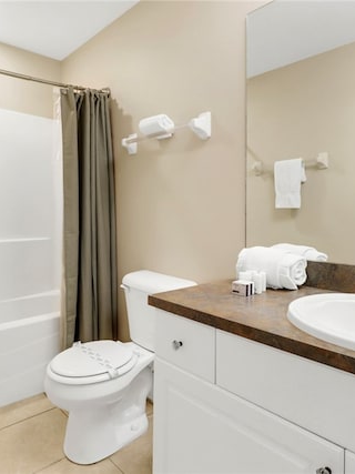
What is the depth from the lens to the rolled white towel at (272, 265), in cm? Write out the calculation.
Edge pixels: (237, 257), (306, 277)
Real span across the view ≈ 26.9 cm
Apparent span = √((306 − 237)² + (277 − 257)²) = 72 px
Focal length ≈ 340 px
Distance = focal length × real span ÷ apparent span = 340 × 26.9 ÷ 72 = 127.0 cm
